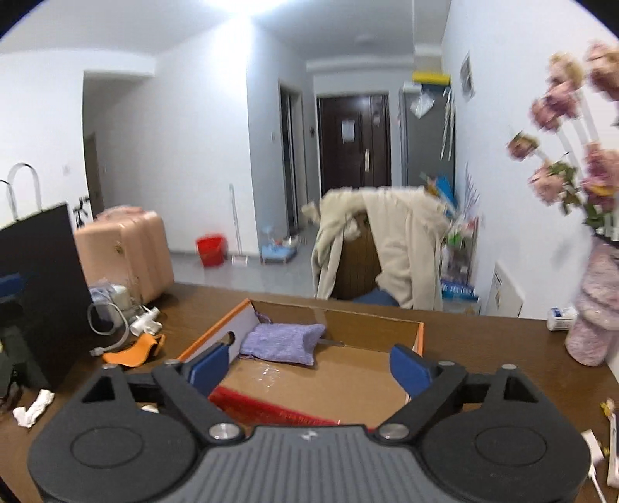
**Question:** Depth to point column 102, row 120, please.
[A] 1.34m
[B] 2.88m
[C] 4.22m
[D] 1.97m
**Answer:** B

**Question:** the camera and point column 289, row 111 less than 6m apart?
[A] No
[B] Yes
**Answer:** B

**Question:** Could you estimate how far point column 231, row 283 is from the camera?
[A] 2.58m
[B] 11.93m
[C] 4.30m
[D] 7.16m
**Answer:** A

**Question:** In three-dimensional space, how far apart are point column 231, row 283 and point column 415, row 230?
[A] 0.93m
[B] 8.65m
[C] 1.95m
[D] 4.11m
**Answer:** C

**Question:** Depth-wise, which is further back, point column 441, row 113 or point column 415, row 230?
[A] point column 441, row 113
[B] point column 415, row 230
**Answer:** A

